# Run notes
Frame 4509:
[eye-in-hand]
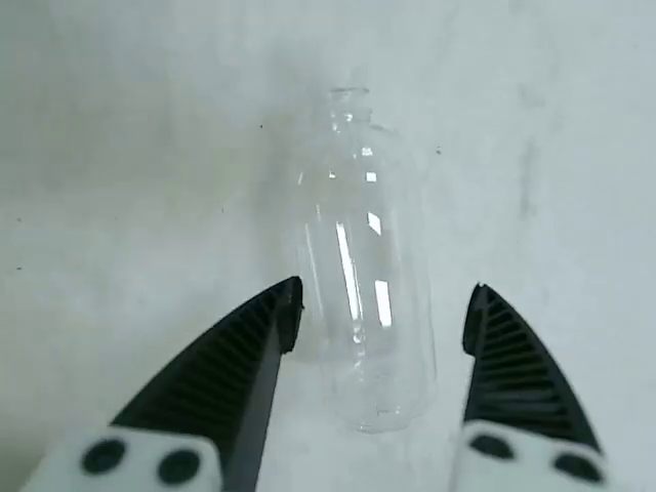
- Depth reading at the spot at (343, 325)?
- 185 millimetres
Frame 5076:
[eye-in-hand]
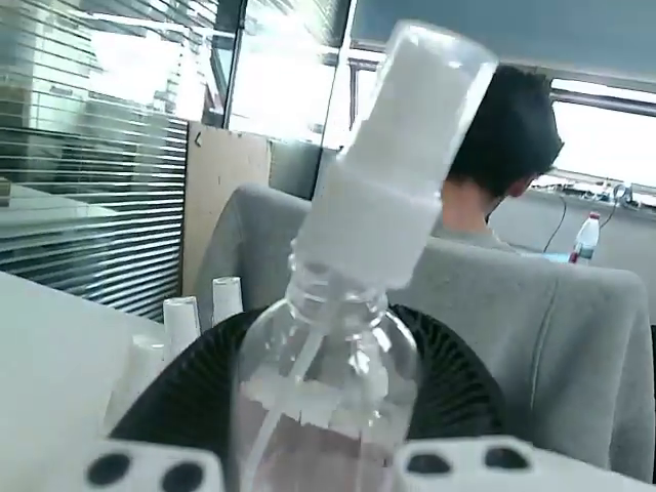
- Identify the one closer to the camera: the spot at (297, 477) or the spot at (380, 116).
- the spot at (380, 116)
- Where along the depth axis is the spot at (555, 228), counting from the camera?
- 2240 millimetres
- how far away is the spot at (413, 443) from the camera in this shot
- 77 millimetres
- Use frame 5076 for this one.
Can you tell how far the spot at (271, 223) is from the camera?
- 546 millimetres
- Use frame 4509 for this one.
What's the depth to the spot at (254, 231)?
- 172 millimetres
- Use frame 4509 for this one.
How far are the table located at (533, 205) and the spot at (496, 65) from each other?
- 55 millimetres
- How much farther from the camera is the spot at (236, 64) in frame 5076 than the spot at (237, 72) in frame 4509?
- 1193 millimetres
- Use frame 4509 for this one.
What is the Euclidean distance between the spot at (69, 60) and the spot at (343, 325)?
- 134 millimetres
